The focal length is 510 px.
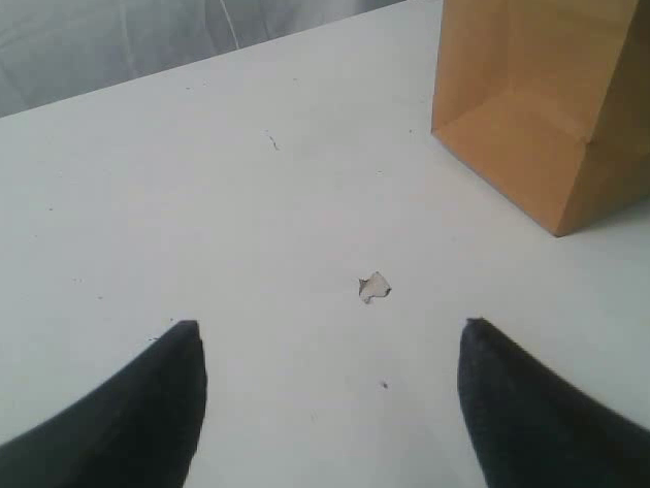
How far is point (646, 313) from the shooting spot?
11.10 inches

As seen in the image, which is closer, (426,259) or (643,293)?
(643,293)

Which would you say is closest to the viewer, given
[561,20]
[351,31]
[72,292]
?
[561,20]

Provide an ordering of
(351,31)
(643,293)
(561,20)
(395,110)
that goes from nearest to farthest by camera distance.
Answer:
(561,20) → (643,293) → (395,110) → (351,31)

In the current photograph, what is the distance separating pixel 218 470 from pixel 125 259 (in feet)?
0.64

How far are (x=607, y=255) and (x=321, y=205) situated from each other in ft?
0.65

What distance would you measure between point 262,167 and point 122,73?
1.323 ft

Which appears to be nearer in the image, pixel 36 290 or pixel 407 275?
pixel 407 275

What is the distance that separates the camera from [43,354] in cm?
33.5

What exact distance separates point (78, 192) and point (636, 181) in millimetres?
457

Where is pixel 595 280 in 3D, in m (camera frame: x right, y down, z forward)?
(0.160, 0.021, 0.304)

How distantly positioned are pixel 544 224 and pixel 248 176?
0.24 metres

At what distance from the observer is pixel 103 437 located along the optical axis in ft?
0.24

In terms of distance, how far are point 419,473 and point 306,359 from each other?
3.41 inches

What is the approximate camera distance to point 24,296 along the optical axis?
0.38 m

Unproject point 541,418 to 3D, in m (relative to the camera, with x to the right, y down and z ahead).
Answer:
(0.033, 0.027, 0.080)

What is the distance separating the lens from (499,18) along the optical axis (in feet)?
0.95

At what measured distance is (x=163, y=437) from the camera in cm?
9.5

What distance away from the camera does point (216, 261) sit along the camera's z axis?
0.37m

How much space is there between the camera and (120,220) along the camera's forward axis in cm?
43.2

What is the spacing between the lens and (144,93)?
0.62 meters

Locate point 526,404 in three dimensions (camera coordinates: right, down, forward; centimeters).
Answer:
(3.3, 2.7, 8.6)

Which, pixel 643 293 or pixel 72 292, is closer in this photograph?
pixel 643 293
